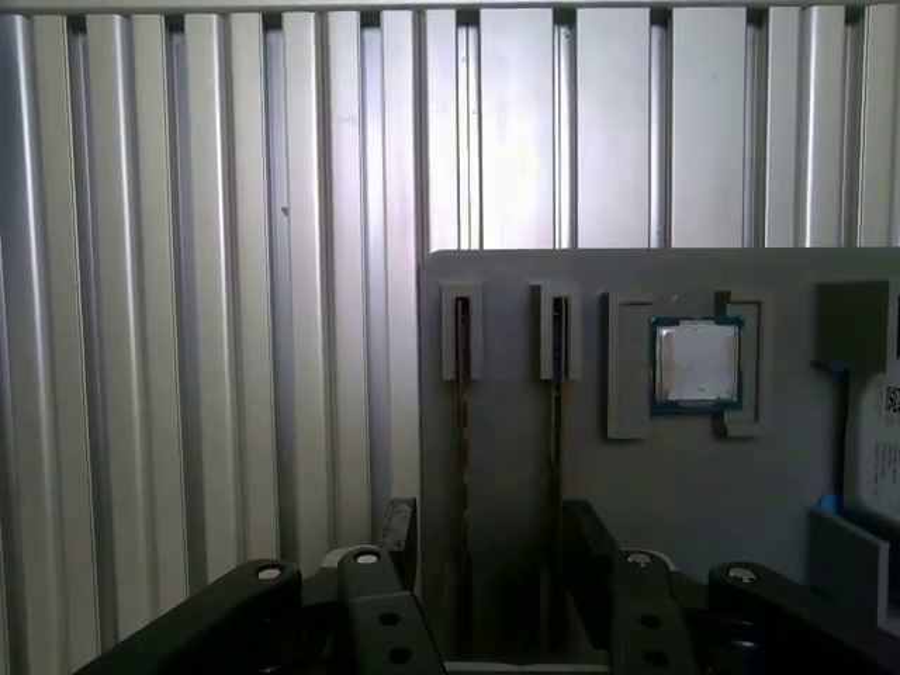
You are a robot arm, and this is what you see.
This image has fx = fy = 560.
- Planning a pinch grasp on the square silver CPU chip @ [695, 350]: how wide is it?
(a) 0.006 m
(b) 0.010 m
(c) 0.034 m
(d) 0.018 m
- c
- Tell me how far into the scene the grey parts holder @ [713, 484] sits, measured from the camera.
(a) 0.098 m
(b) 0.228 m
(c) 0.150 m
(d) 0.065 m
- b
